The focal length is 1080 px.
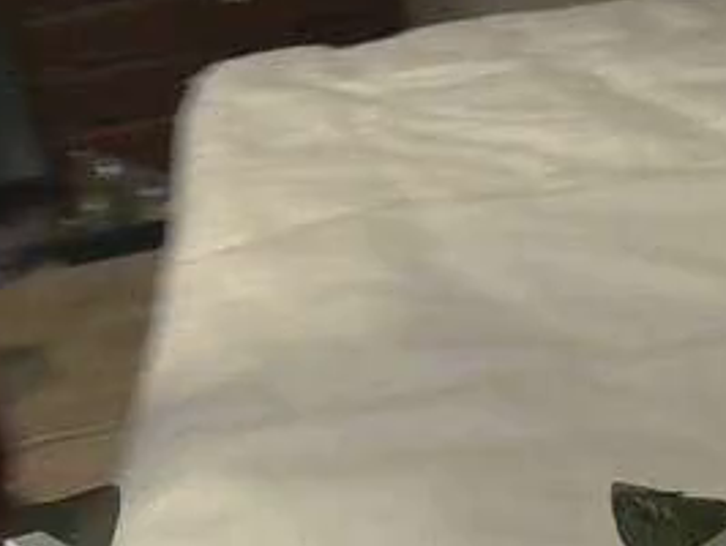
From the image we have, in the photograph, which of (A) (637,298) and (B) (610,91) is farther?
(B) (610,91)

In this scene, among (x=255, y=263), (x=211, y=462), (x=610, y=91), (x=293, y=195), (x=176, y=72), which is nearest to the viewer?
(x=211, y=462)

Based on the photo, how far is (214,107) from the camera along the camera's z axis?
4.930 ft

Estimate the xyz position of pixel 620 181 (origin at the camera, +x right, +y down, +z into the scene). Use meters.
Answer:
(0.203, -0.073, 0.860)

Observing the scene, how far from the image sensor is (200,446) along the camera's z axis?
604 millimetres

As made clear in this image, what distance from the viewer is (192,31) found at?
3.14 m

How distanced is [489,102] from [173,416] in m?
0.71

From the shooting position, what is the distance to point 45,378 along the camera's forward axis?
231.0cm

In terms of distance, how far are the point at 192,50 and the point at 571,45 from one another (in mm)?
1859

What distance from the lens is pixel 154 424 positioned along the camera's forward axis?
25.75 inches

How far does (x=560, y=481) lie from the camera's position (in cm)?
50.7

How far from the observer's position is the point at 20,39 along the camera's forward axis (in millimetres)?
3087

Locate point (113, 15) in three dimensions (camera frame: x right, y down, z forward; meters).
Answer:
(-0.730, -0.754, 3.099)

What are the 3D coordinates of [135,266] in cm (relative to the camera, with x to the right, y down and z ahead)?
(-62.6, -1.9, 292.7)

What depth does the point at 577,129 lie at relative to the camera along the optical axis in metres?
1.05

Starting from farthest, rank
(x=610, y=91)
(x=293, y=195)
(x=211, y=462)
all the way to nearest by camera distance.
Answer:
(x=610, y=91), (x=293, y=195), (x=211, y=462)

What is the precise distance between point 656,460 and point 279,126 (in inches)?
35.08

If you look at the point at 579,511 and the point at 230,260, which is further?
the point at 230,260

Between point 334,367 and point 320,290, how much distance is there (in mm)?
117

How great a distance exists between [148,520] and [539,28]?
1276 millimetres

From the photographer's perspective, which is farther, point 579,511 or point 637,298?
point 637,298

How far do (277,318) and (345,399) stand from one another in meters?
0.14

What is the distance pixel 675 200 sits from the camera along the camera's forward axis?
80.8cm
